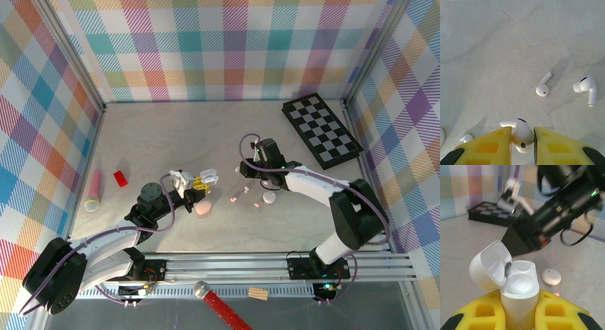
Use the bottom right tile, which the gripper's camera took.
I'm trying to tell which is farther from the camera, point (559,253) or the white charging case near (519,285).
point (559,253)
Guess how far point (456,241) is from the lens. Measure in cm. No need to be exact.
roughly 45 centimeters
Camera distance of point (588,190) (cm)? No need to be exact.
roughly 21 centimeters
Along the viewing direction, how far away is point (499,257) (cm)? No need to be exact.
roughly 9 centimeters
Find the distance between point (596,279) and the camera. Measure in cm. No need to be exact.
roughly 39 centimeters
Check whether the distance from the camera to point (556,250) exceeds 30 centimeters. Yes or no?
yes
